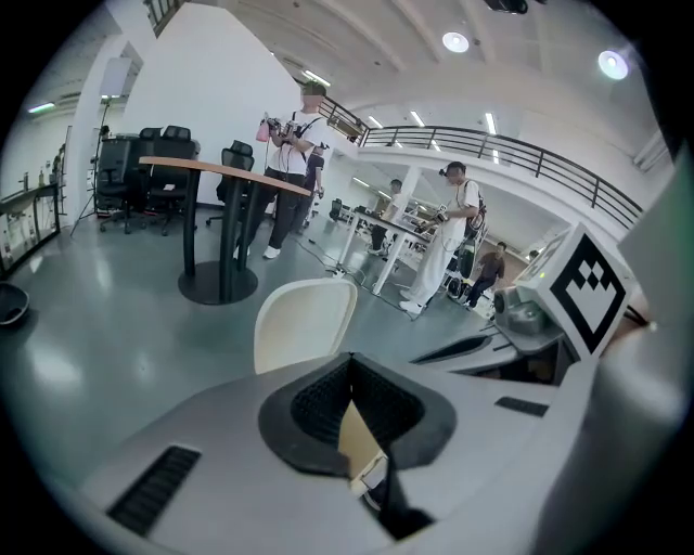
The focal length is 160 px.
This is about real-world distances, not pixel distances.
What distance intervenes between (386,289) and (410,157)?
3621 mm

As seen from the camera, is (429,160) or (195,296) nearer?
(195,296)

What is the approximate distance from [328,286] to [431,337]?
150.3 cm

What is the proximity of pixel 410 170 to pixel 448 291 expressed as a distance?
9.846 feet

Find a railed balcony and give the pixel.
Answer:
(522, 150)

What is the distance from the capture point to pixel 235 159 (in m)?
1.628

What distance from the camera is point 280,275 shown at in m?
1.395

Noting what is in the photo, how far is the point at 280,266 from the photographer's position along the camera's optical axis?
154.8cm

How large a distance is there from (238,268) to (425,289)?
1.781 m

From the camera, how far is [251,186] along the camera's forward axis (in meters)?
0.967

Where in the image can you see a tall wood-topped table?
[216, 171]

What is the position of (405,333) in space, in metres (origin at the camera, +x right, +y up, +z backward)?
(0.485, -0.479, -1.315)

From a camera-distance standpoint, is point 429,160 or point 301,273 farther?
point 429,160

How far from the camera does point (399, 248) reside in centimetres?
156.5

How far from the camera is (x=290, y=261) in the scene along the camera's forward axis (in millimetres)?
1709

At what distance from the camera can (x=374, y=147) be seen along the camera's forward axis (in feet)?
12.939

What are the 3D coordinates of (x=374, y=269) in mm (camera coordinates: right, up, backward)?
(420, 122, -2555)

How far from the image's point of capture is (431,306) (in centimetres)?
207.3
